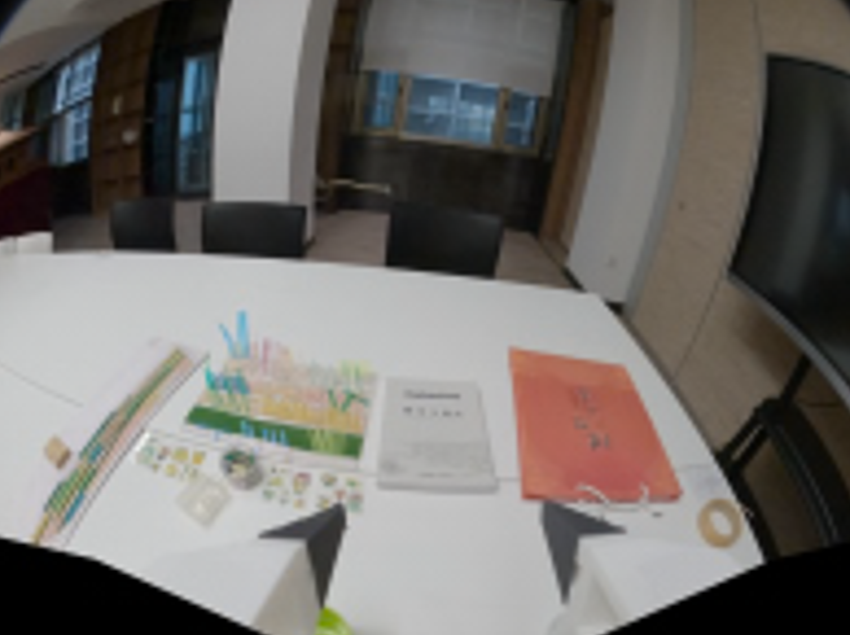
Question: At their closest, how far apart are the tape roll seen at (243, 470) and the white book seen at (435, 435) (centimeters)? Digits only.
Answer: 16.5

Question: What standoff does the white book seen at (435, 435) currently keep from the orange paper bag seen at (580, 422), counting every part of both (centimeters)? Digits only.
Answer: 3.9

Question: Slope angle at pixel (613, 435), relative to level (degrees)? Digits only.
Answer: 1

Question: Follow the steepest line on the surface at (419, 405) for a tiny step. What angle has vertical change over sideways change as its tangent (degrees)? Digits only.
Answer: 3

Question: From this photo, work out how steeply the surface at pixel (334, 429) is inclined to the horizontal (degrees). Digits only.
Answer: 6

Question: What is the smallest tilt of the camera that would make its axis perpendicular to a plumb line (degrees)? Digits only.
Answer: 30

